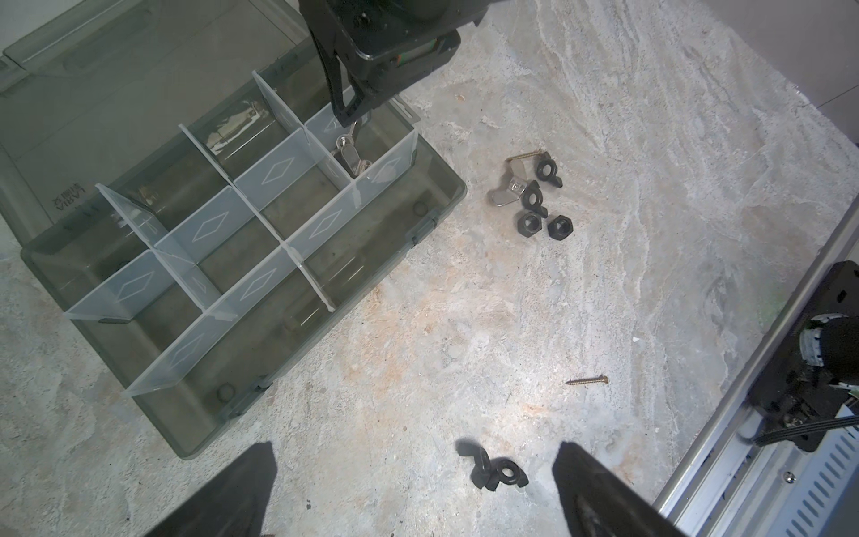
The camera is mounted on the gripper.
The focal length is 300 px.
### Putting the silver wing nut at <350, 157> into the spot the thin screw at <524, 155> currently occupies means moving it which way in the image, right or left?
right

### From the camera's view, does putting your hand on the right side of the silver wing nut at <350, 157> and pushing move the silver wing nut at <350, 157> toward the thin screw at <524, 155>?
no

